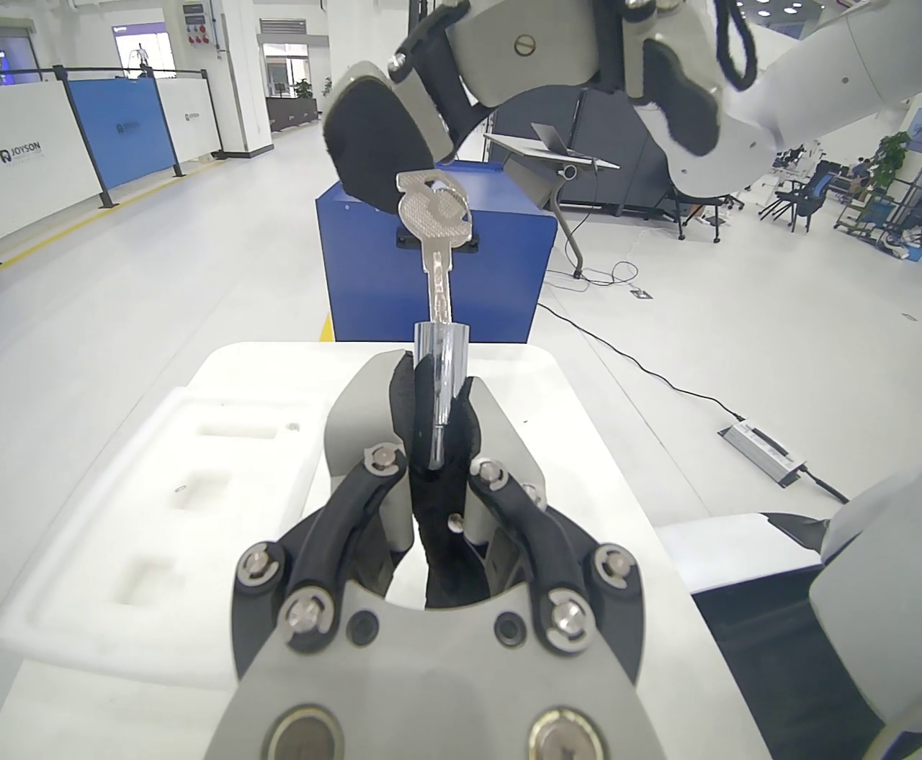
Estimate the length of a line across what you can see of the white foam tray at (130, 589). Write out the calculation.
True span: about 28.9 cm
Opposite edges: (107, 673), (216, 398)
Apparent span = sqrt((216 - 107)^2 + (673 - 398)^2) = 296 px
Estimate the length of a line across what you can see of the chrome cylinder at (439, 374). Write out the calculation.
True span: about 4.7 cm
Opposite edges: (436, 469), (441, 323)
Apparent span = sqrt((441 - 436)^2 + (469 - 323)^2) = 146 px
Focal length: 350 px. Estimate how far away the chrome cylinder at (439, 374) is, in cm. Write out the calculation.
Distance from the camera = focal length * true span / apparent span = 350 * 4.7 / 146 = 11.3 cm
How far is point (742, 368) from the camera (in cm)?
179.9
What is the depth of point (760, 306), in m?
2.42
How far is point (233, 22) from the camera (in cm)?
386.5
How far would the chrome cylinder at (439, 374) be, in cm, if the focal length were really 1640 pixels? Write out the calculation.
Distance from the camera = focal length * true span / apparent span = 1640 * 4.7 / 146 = 52.8 cm
